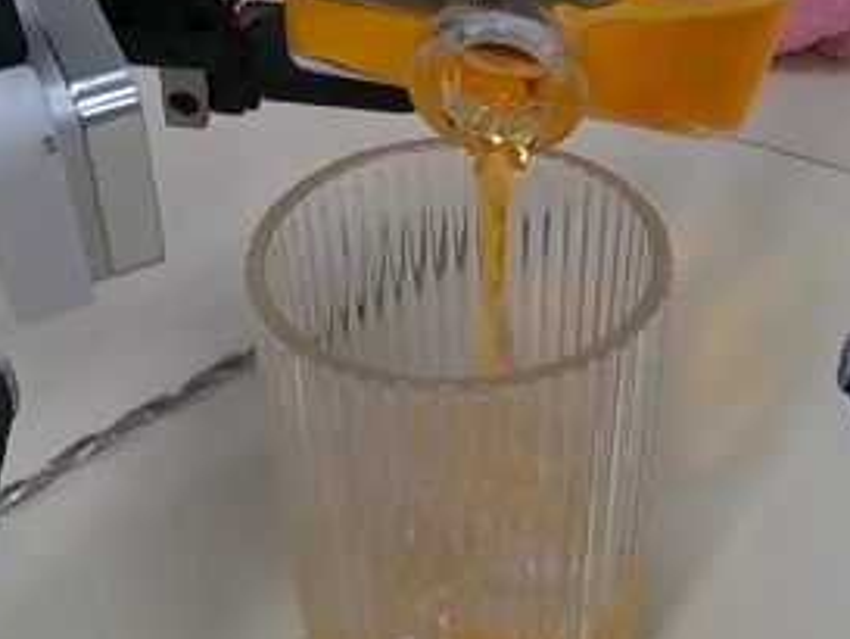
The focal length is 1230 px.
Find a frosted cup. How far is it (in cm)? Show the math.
Location: (462, 506)
Edge pixels: (274, 434), (647, 463)
Apparent size = sqrt((647 - 274)^2 + (463 - 434)^2) = 374 px
Real size ≈ 6.0 cm
Depth = focal length * real size / apparent size = 1230 * 6.0 / 374 = 19.7 cm
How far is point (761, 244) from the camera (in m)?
0.339
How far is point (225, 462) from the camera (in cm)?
29.0
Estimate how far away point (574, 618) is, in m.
0.207
